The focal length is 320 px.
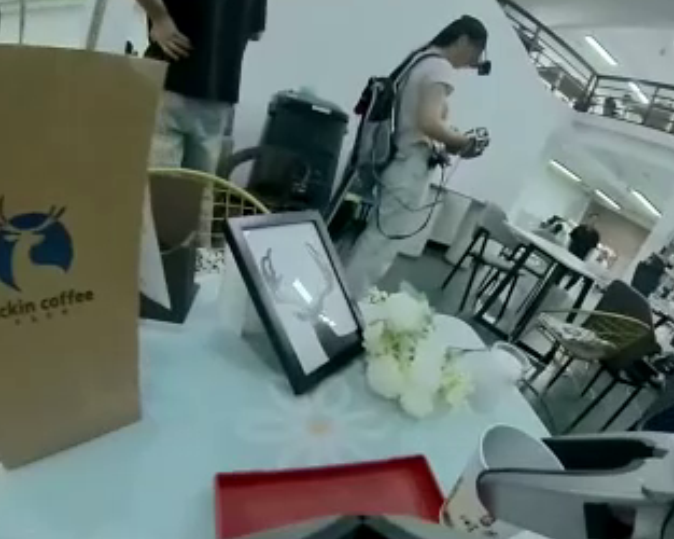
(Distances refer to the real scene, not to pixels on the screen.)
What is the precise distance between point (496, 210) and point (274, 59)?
2.040 metres

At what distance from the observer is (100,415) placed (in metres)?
0.209

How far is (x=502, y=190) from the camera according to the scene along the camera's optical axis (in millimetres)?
3310

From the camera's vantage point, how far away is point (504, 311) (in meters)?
2.450

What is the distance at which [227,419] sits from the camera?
0.897 feet

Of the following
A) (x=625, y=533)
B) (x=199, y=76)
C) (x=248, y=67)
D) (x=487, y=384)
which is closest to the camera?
(x=625, y=533)

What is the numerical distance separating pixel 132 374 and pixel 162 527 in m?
0.117

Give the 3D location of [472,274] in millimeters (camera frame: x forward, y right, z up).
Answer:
(2341, 1008, -12)

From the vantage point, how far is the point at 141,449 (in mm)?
220

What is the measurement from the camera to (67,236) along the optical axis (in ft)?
0.499

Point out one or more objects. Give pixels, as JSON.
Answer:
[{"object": "brown paper carrier bag", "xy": [29, 253]}]

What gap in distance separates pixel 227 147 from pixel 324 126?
652 millimetres

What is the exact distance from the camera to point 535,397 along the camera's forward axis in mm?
1597

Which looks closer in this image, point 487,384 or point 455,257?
point 487,384

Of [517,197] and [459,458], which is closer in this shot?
[459,458]

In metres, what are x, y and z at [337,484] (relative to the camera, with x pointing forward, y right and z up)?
(0.234, -0.002, -0.179)

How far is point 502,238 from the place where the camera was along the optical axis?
2200mm

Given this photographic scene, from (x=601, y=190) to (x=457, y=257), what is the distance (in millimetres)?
2689
